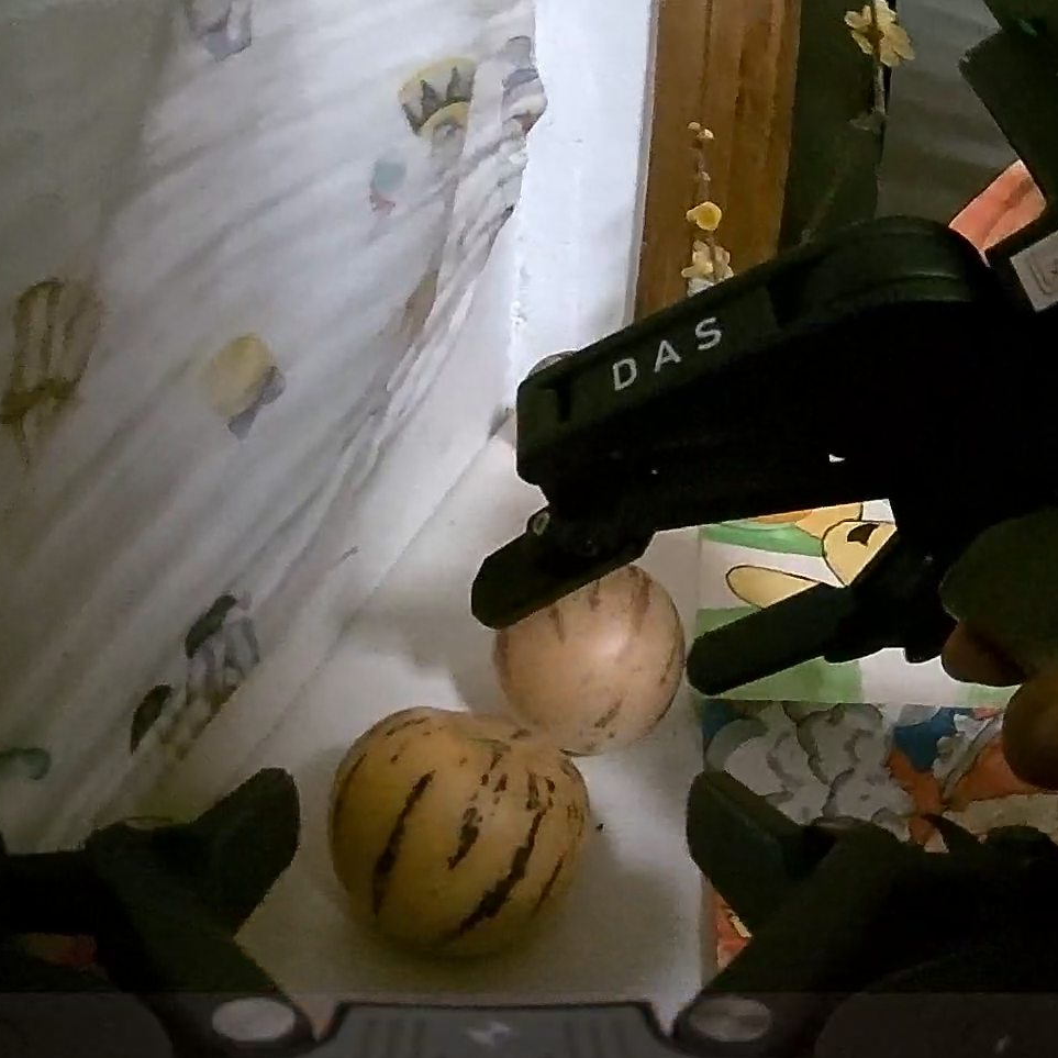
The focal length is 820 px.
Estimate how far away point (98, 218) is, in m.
0.084
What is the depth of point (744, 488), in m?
0.148
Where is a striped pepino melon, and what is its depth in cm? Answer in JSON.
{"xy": [457, 823], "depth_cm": 13.6}
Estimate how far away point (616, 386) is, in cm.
13.1
